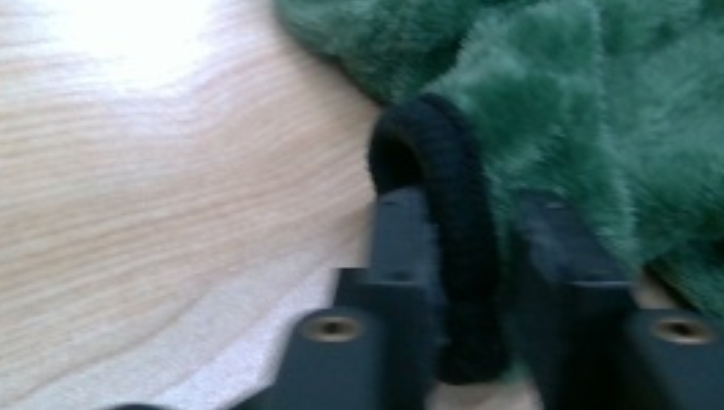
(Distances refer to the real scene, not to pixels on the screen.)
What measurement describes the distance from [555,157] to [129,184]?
0.083 m

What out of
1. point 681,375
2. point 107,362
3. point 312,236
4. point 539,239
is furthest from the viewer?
point 312,236

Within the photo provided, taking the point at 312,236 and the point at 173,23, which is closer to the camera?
the point at 312,236

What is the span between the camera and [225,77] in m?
0.144

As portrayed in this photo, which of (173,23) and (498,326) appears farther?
(173,23)

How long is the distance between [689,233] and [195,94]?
10.8 cm

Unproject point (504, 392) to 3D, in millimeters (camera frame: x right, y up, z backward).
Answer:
(26, -34, -106)

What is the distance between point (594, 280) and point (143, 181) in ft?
0.300

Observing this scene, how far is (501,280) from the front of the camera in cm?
8.8

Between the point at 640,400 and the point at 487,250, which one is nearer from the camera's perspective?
the point at 640,400

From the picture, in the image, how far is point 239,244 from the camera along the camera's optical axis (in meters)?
0.119

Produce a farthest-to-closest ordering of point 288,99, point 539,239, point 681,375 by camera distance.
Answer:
point 288,99, point 539,239, point 681,375

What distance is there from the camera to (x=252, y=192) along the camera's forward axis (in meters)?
0.127

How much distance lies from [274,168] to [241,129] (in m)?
0.013

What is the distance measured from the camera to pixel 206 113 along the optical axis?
0.137 meters

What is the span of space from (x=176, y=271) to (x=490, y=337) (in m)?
0.060

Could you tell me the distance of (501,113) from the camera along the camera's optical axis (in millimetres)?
96

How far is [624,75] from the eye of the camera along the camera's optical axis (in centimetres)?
11.4

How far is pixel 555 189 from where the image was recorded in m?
0.096

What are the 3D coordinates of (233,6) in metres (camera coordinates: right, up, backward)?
(-0.033, 0.051, -0.159)

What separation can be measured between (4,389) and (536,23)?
0.349 ft

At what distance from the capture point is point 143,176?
12.5cm

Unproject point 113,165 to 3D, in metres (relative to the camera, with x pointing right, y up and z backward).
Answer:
(-0.050, 0.008, -0.125)
